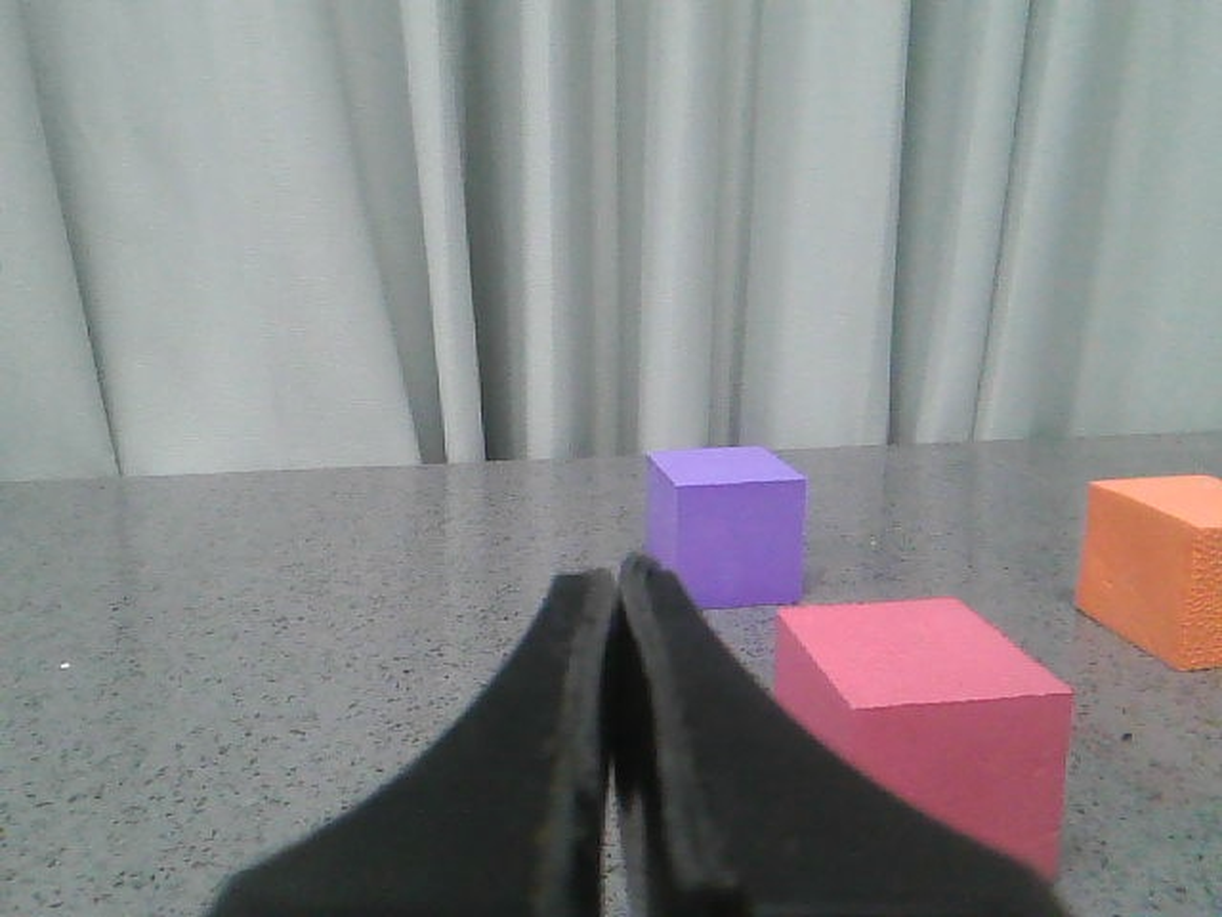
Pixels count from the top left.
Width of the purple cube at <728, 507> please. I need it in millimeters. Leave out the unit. 74
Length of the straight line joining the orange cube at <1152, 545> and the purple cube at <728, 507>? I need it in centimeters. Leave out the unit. 17.0
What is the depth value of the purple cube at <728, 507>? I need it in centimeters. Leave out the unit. 41.6
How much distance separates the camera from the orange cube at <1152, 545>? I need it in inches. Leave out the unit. 15.0
